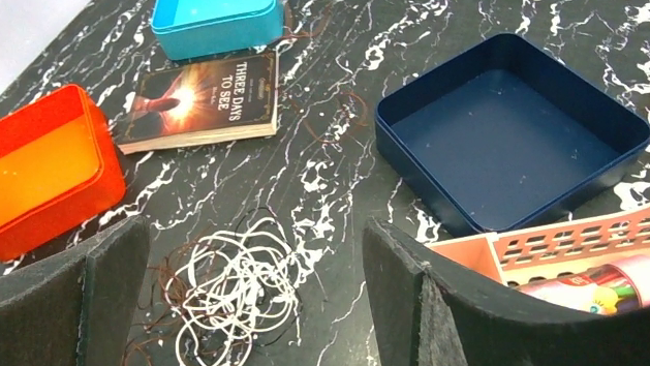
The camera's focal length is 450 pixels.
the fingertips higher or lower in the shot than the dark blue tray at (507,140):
lower
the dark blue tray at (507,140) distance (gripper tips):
16.4 in
